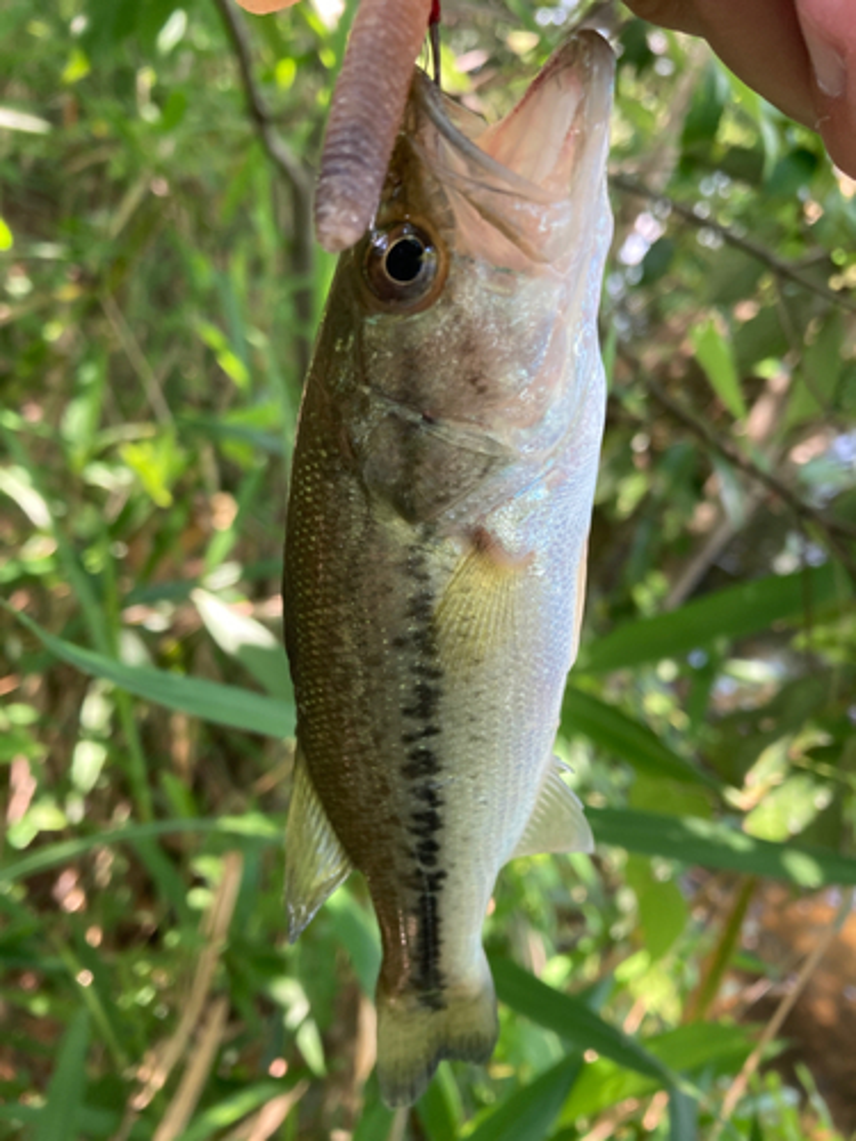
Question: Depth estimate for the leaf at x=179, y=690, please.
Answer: Approximately 25.6 cm

